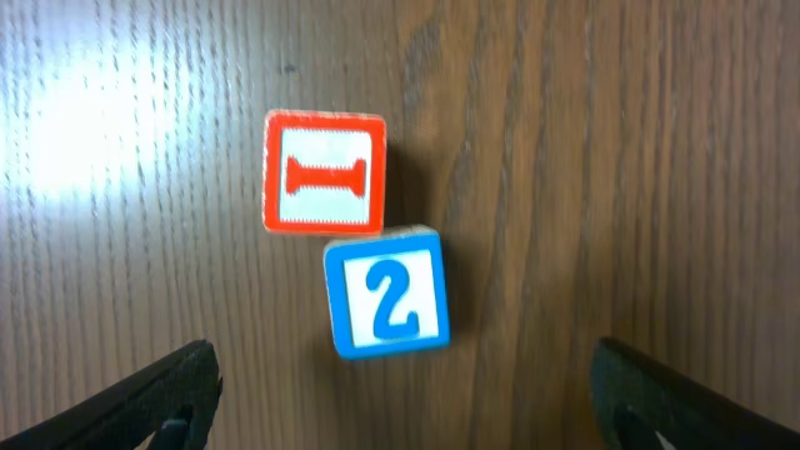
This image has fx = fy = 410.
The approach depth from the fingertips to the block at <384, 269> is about 1.6 cm.
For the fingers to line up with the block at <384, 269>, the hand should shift 0.3 cm left.
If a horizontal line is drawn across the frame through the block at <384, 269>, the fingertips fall below it.
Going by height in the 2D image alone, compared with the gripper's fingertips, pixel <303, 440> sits lower.
